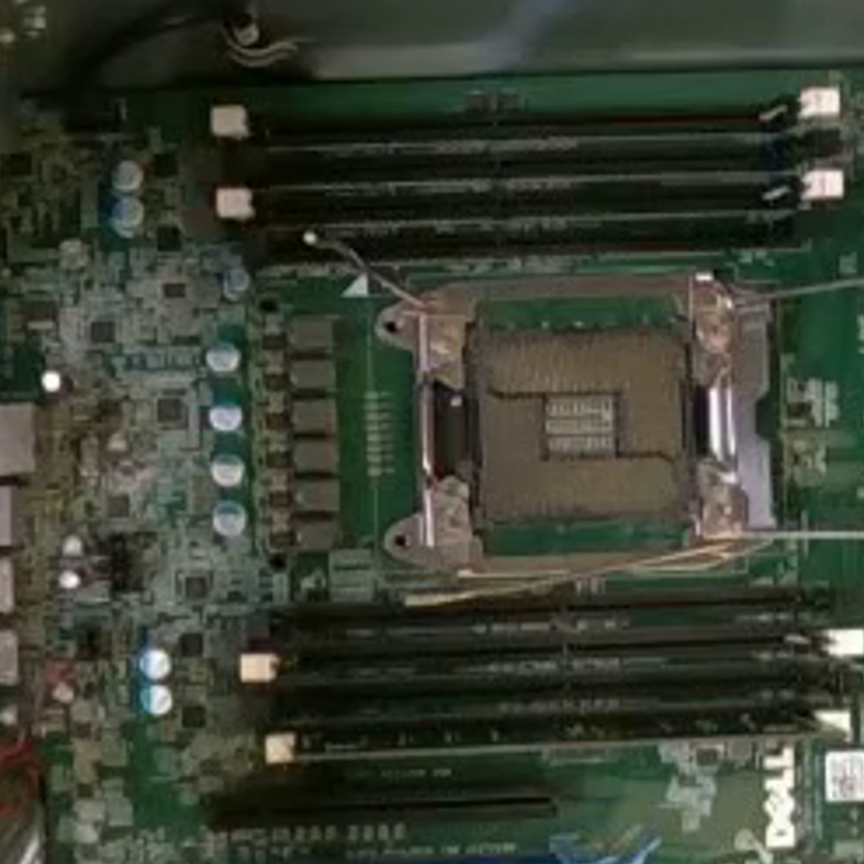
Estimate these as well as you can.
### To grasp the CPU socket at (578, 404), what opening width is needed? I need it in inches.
That'd be about 3.3 in.

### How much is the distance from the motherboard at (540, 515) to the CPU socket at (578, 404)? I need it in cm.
That's roughly 3.1 cm.

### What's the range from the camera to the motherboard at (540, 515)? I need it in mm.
Estimated at 354 mm.

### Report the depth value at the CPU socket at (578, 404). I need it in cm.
The depth is 35.4 cm.

